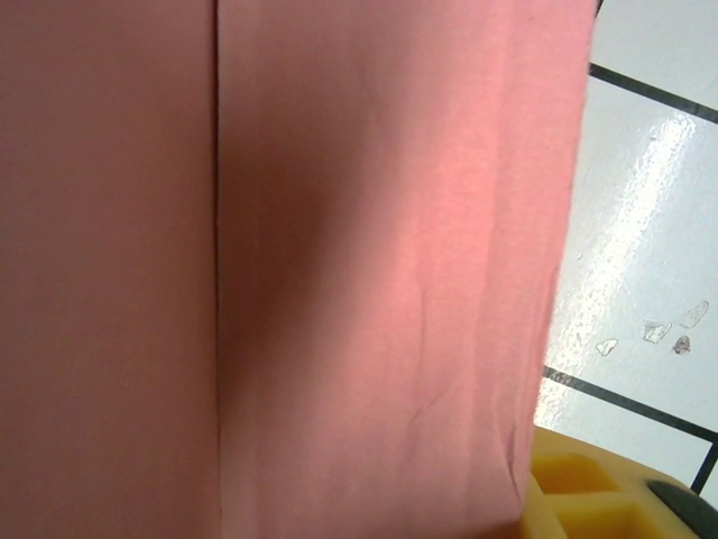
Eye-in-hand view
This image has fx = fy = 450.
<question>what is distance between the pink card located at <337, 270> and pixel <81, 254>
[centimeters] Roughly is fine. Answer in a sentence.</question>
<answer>The distance is about 3 cm.</answer>
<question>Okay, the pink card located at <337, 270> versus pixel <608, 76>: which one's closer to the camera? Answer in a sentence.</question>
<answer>That would be the pink card located at <337, 270>.</answer>
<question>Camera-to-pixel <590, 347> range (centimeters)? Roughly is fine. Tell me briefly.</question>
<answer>15 cm, roughly.</answer>
